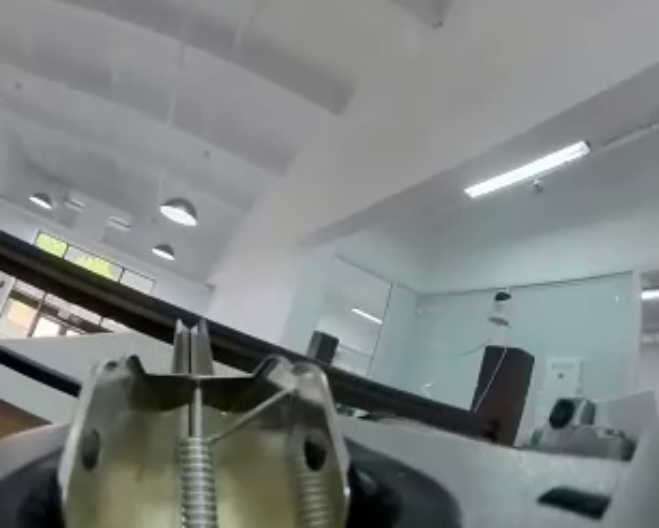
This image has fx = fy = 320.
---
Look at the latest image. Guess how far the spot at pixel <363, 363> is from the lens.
4.28 m.
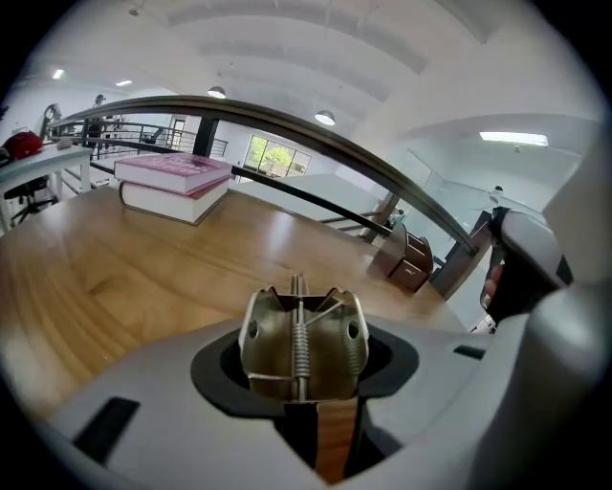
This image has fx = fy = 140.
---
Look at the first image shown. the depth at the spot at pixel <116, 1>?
2.27 m.
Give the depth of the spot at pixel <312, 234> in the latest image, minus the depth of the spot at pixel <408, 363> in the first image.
-4.01 m.
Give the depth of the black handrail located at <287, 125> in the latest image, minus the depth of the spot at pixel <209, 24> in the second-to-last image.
-2.26 m.
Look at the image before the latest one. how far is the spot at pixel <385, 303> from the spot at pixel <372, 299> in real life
0.21 m.
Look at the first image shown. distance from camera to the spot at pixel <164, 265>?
5.97 m.
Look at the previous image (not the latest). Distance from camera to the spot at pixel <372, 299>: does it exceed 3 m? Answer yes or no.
Yes.
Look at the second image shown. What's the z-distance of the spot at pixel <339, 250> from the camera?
0.35 m.
